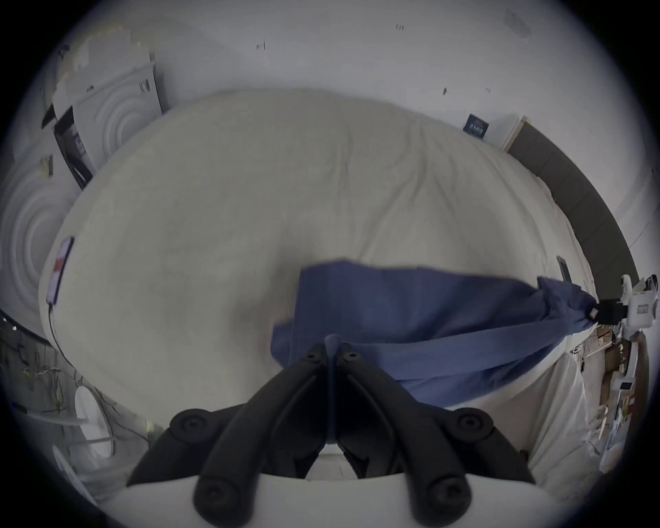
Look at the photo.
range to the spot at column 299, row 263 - 210 millimeters
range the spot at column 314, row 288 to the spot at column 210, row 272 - 116 millimeters
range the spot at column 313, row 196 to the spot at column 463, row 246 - 243 millimeters
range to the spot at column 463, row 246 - 261 millimeters
